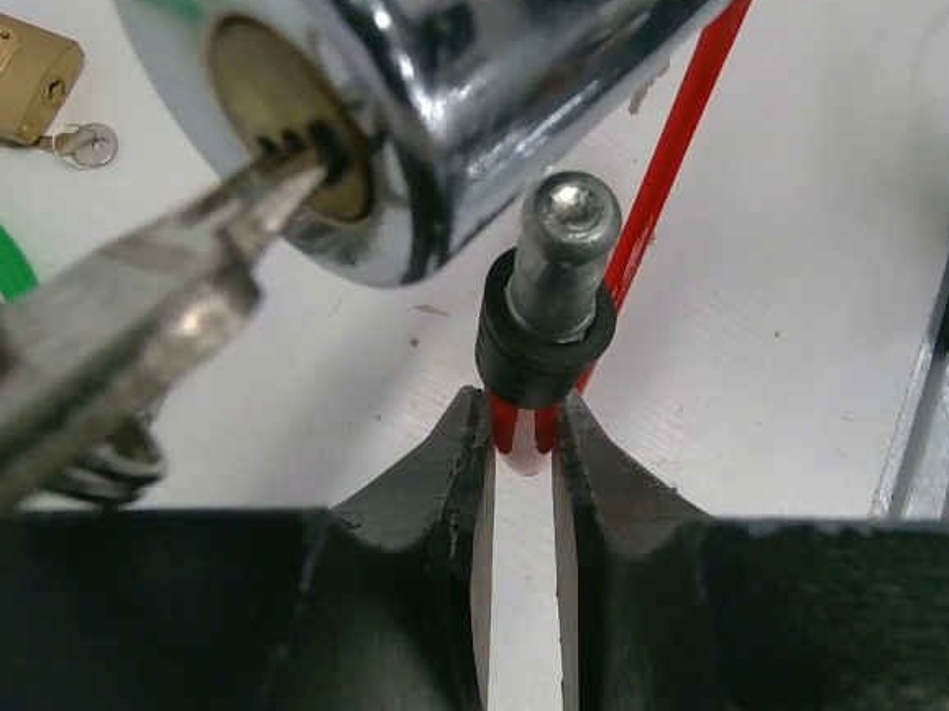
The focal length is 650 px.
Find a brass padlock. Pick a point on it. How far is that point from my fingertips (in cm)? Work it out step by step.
Where the fingertips would meet: pixel (526, 401), depth ~ 14.9 cm
Brass padlock: pixel (41, 63), depth ~ 25.5 cm
Forward = object depth - fingertip depth = 25.5 - 14.9 = 10.6 cm
Right of the fingertips ~ -19.4 cm
Down from the fingertips ~ -12.2 cm
Straight-line distance = sqrt(forward**2 + right**2 + down**2) = sqrt(10.6**2 + (-19.4)**2 + (-12.2)**2) = 25.2 cm
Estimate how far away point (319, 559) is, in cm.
3.5
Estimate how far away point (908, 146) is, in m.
0.377
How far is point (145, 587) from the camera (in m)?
0.032
